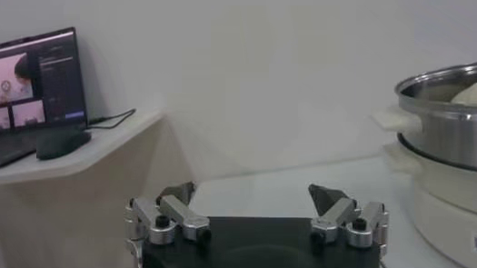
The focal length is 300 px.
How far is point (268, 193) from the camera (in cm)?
66.1
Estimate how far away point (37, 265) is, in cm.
96.7
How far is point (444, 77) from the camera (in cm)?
48.5
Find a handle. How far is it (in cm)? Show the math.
Location: (394, 119)
Edge pixels: (372, 116), (420, 121)
Size in pixels = sqrt((420 - 372)^2 + (121 - 116)^2) = 48 px
True size ≈ 6.4 cm
Depth = focal length * true size / size in pixels = 300 * 6.4 / 48 = 40.0 cm
